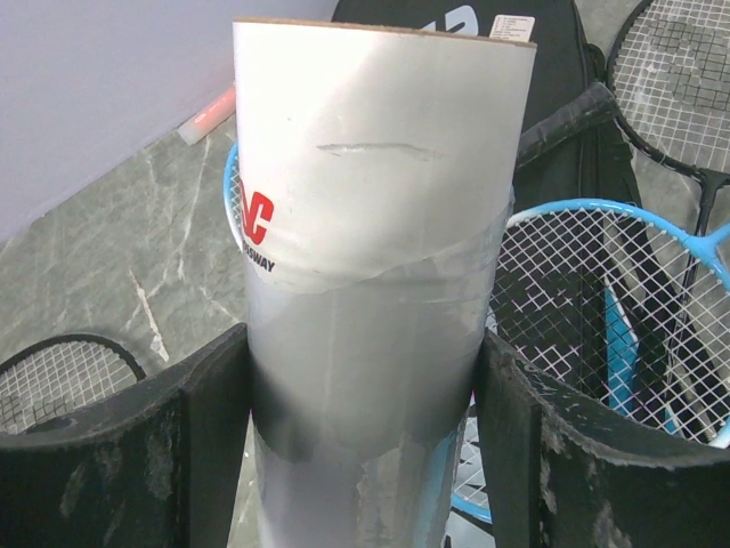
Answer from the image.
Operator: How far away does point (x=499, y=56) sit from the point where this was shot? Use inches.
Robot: About 3.5 inches.
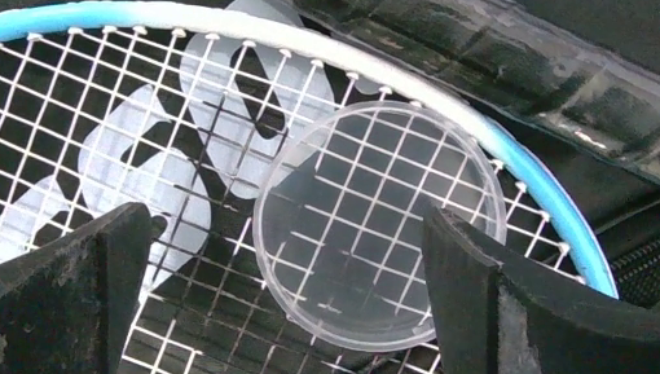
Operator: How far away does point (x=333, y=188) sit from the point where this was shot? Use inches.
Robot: About 6.4 inches.
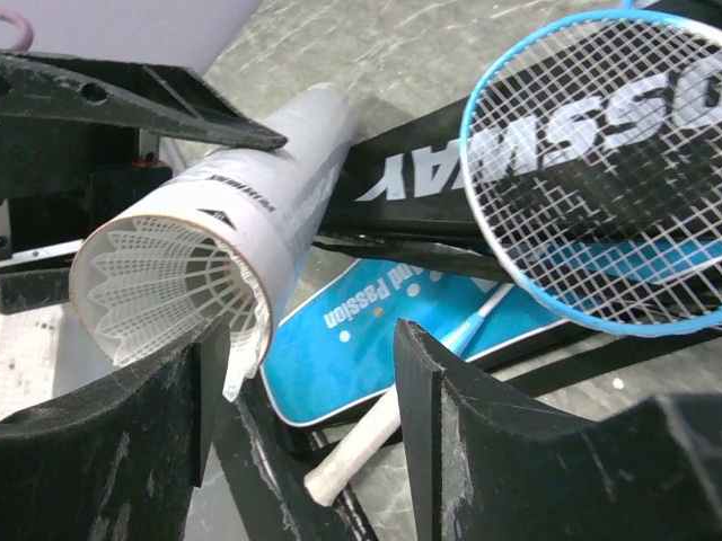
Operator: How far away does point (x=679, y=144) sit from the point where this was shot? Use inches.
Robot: About 13.2 inches.
